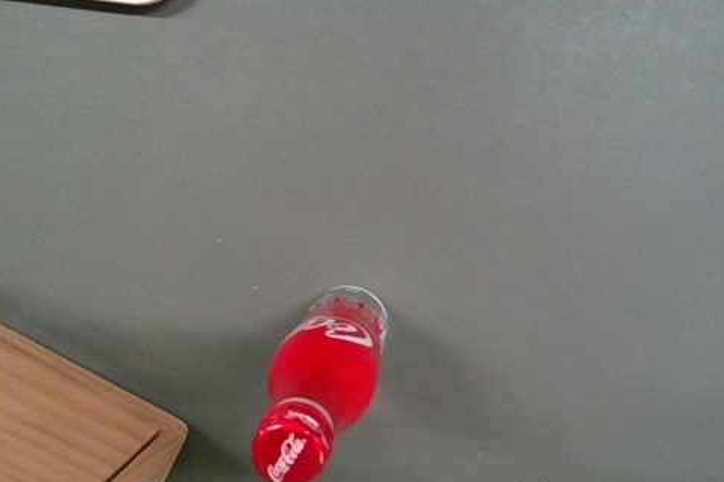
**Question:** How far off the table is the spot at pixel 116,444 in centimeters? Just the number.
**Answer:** 7.0

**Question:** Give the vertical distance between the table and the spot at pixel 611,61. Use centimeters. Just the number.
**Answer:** 0.0

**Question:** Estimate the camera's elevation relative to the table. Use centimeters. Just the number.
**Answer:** 37.7

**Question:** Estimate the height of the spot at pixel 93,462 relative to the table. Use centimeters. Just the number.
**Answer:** 9.5

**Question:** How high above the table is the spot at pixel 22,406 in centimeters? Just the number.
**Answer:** 8.0

